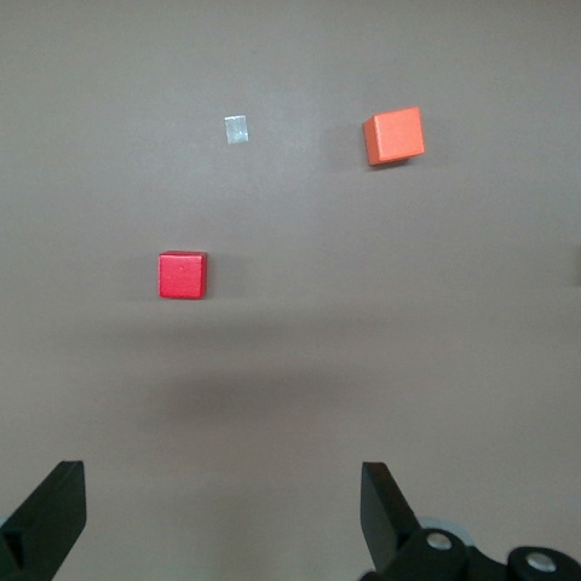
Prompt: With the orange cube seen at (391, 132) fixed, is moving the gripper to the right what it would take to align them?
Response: Yes

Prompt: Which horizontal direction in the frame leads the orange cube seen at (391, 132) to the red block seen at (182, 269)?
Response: left

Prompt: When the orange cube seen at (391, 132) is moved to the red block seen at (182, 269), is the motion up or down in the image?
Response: down

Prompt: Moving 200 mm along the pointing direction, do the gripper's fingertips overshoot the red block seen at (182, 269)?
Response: No

